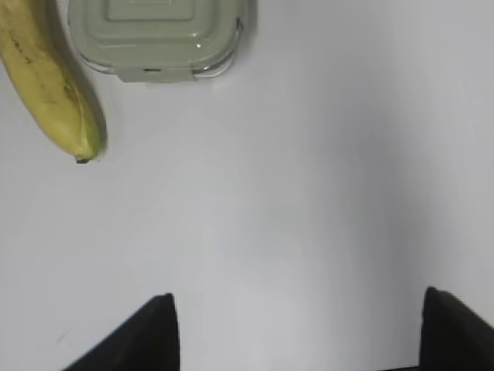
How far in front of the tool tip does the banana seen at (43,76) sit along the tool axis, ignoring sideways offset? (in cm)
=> That'd be 23.5 cm.
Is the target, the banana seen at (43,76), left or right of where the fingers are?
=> Left, judging by the image.
